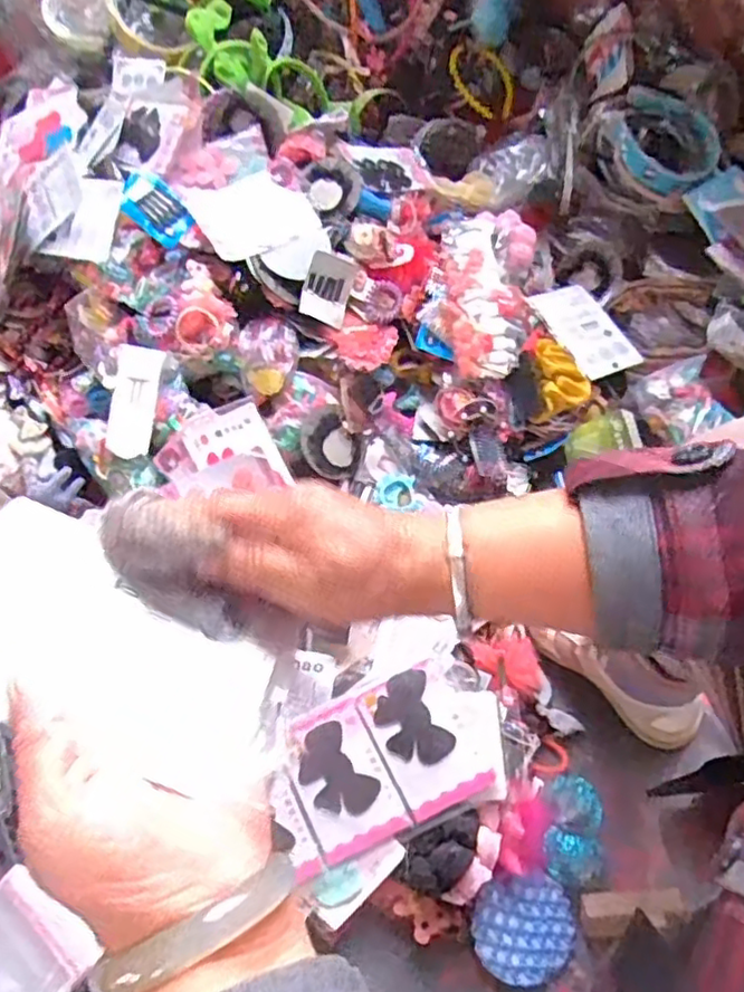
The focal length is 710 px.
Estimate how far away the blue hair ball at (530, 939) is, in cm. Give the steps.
Endpoints: (525, 874), (525, 991)
Actual size ≈ 11.0 cm
Size in the image = 991 − 874 = 117 px
Distance from the camera = focal length × actual size / size in the image = 710 × 11.0 / 117 = 66.8 cm
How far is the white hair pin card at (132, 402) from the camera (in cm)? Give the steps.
Endpoints: (142, 346), (124, 459)
Actual size ≈ 13.7 cm
Size in the image = √((142 − 124)² + (459 − 346)²) = 114 px
Distance from the camera = focal length × actual size / size in the image = 710 × 13.7 / 114 = 85.3 cm
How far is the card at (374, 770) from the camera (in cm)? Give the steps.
Endpoints: (274, 813), (498, 705)
Actual size ≈ 23.4 cm
Size in the image = √((498 − 274)² + (813 − 705)²) = 249 px
Distance from the camera = focal length × actual size / size in the image = 710 × 23.4 / 249 = 66.7 cm
